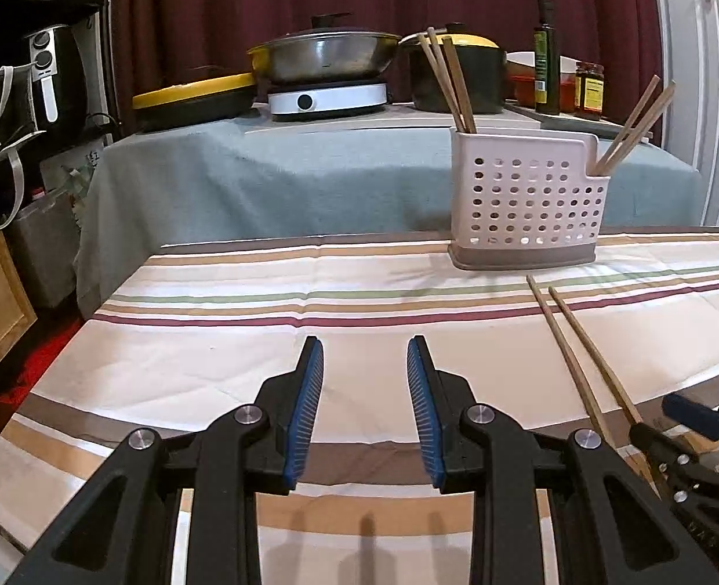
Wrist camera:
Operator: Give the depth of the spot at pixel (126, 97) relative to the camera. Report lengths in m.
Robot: About 0.834 m.
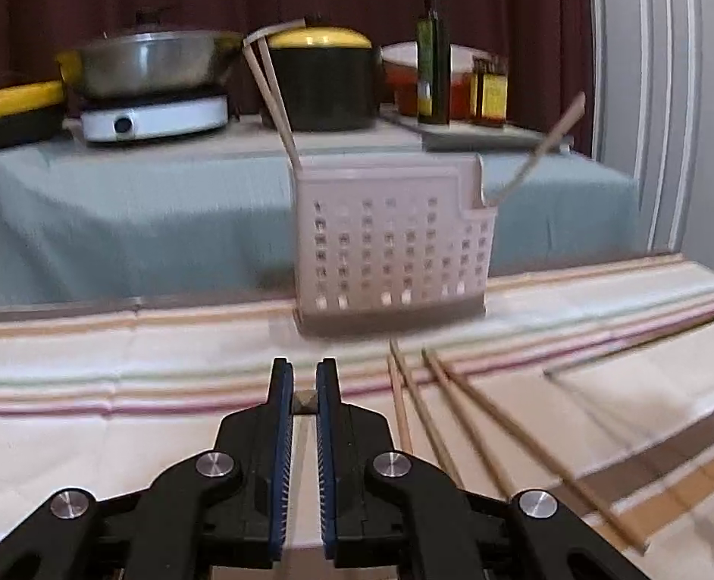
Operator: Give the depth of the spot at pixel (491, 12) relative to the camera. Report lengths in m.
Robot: About 1.033 m.
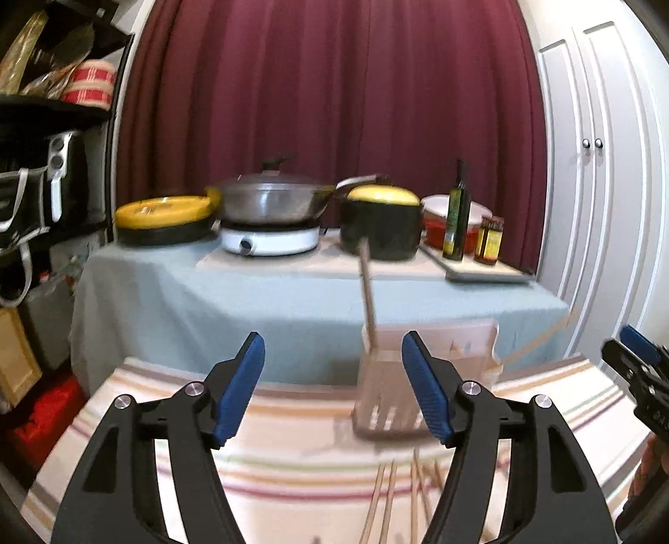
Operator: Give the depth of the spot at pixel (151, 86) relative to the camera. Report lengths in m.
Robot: About 0.670 m.
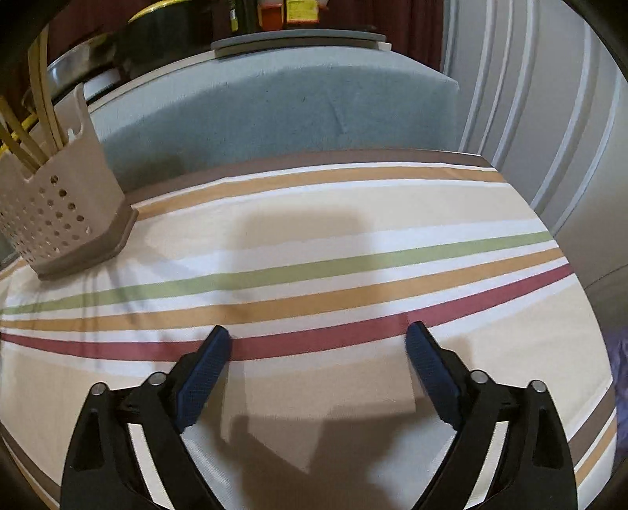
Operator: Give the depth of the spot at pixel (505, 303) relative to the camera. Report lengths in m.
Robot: About 0.123 m.
